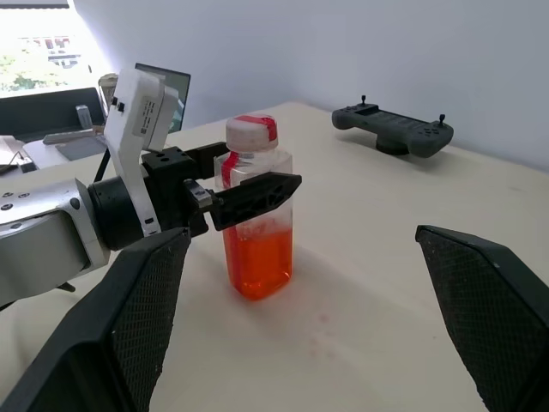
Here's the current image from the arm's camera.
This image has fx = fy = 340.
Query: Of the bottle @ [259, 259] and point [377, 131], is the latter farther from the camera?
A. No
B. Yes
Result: B
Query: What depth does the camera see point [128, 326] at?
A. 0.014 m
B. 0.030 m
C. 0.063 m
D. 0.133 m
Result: C
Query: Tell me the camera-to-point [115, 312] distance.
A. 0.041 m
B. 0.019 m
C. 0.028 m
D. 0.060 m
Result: D
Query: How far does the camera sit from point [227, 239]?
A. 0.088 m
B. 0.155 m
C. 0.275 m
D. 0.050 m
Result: C
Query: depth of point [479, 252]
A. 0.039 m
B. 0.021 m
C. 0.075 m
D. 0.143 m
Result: C
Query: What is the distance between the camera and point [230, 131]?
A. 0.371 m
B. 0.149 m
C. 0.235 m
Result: C
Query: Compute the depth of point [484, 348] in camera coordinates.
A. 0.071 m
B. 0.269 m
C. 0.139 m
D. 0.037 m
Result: A
